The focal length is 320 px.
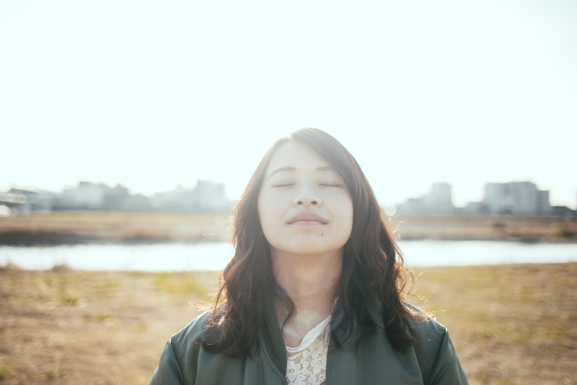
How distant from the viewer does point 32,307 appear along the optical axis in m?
5.92

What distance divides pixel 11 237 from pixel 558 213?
110 feet

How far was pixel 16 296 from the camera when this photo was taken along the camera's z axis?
257 inches

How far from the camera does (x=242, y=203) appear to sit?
203 centimetres

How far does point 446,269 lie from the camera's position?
10.9m

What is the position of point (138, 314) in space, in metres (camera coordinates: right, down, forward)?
(-2.84, 2.32, 5.98)

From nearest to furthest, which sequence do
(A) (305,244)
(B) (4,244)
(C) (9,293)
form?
(A) (305,244) → (C) (9,293) → (B) (4,244)

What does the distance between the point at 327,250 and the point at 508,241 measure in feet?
99.5

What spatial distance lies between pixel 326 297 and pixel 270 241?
0.50 m

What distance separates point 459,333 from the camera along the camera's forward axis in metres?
5.02

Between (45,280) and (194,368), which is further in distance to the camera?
(45,280)

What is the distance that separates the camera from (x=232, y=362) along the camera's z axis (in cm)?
168

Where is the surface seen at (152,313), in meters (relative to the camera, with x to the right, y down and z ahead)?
(-2.62, 2.33, 6.07)

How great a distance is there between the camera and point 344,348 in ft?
5.32

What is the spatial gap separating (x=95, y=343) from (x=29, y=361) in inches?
31.7

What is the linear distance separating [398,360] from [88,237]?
100 ft

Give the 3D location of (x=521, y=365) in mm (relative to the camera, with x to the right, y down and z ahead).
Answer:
(2940, 2180, 3977)

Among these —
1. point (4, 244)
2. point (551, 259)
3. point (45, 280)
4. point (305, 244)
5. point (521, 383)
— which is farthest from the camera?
point (4, 244)

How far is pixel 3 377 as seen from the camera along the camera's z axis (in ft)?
11.5

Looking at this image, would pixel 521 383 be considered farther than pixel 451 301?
No

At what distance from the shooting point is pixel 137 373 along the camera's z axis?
153 inches

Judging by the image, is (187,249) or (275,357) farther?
(187,249)

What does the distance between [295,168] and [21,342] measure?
5.07m
